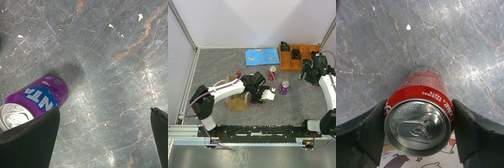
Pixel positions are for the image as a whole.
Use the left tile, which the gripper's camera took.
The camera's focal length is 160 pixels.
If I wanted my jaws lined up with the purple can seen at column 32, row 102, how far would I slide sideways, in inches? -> 3.7 inches left
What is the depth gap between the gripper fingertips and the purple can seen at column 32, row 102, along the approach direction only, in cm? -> 4.2 centimetres
